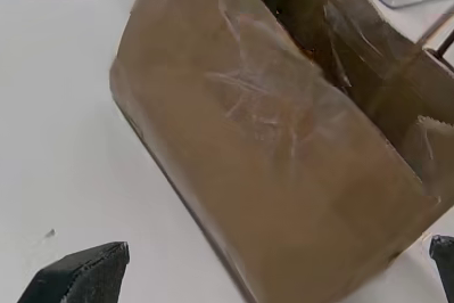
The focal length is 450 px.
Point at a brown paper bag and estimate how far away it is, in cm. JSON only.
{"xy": [310, 194], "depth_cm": 19.6}
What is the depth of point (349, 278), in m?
0.20
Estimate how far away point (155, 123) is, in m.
0.26
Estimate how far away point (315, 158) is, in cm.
19.2
